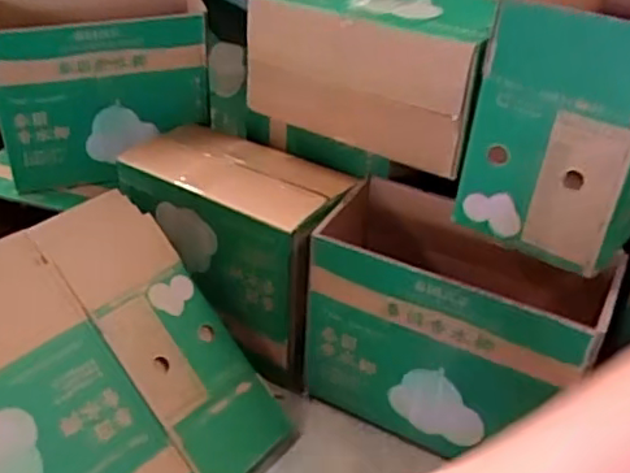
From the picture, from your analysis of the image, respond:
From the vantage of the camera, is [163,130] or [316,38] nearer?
[316,38]

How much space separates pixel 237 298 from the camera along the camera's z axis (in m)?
0.826

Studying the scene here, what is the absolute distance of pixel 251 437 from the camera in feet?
2.441

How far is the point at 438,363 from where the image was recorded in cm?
71.8

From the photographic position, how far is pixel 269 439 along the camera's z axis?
75.6cm

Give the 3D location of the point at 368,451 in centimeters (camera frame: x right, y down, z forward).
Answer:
(5.5, 22.7, 78.3)

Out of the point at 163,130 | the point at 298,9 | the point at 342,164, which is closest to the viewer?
the point at 298,9

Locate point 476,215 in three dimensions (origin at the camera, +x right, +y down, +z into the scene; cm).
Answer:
(15.0, -2.0, 70.5)

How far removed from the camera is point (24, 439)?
625 mm

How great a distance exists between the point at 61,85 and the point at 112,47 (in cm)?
7.7

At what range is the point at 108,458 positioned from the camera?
65.9cm

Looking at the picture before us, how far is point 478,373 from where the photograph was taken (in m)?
0.699

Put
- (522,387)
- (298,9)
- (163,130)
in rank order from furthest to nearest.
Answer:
(163,130)
(298,9)
(522,387)

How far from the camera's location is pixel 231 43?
1.087 metres

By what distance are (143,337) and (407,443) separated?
299mm

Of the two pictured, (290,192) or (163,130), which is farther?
(163,130)

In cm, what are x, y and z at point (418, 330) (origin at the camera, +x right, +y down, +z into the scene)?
(9.8, 9.0, 71.1)

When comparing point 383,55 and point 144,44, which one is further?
point 144,44

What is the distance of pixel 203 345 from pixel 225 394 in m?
0.057

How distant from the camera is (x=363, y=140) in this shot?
77.1 cm

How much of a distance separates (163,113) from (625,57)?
544 millimetres

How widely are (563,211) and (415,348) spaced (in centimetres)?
19.0

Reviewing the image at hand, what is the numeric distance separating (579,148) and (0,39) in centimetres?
62.2
